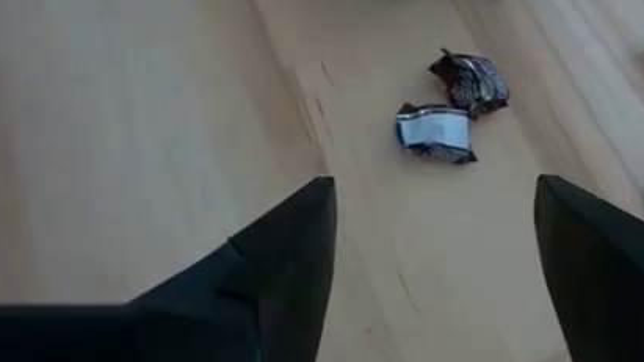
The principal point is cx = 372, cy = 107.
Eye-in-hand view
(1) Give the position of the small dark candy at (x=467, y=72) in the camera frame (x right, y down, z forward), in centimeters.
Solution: (4.7, -1.9, 26.2)
